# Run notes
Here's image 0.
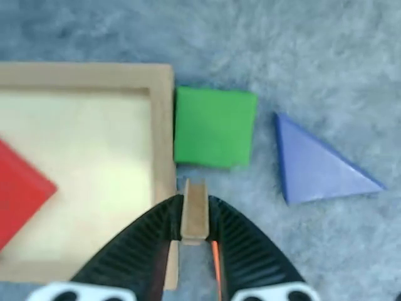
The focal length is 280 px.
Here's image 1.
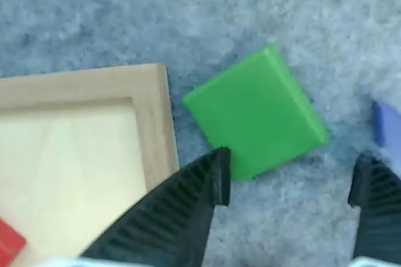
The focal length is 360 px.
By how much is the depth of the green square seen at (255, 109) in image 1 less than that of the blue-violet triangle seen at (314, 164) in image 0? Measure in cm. 2.6 centimetres
